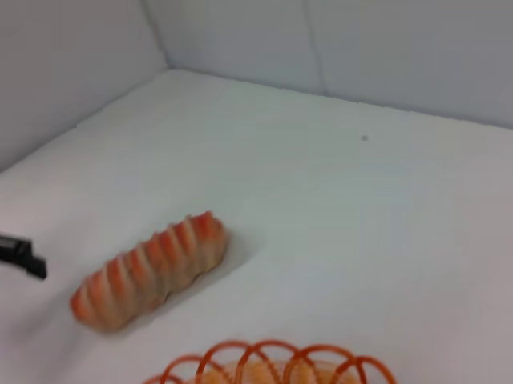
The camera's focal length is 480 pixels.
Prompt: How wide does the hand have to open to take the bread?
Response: 5.4cm

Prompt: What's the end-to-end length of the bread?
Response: 14.3cm

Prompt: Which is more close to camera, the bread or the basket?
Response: The basket

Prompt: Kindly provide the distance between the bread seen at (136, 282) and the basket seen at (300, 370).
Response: 17.2cm

